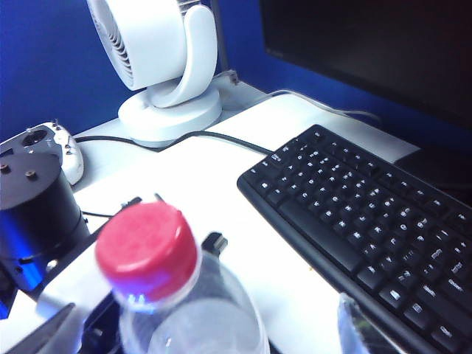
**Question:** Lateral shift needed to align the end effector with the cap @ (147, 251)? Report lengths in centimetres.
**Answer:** left 1.9

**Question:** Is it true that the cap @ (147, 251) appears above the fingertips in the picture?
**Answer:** yes

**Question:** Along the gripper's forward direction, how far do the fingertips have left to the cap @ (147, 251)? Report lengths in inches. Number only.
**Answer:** 0.5

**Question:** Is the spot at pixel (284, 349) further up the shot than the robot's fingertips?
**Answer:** no

